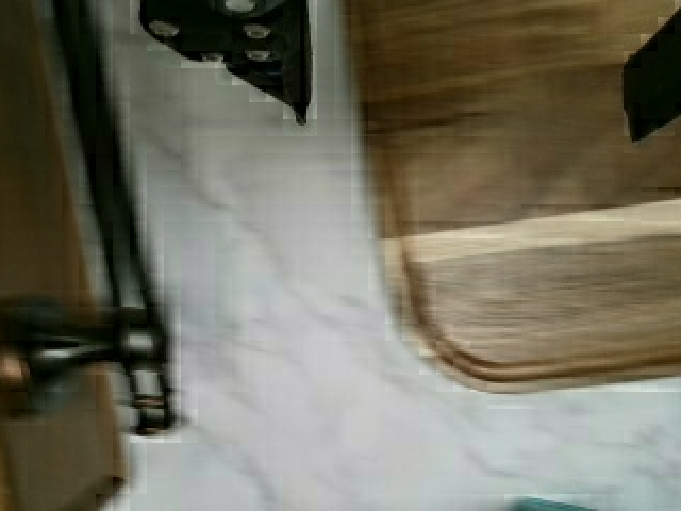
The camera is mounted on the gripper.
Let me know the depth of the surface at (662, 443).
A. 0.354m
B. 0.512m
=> A
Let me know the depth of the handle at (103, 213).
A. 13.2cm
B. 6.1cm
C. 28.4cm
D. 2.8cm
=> C
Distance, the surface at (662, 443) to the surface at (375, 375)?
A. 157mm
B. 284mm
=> A
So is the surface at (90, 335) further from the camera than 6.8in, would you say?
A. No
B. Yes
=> B
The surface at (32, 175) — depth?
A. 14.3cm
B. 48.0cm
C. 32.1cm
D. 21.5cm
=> C
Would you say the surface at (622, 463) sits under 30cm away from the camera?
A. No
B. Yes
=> A
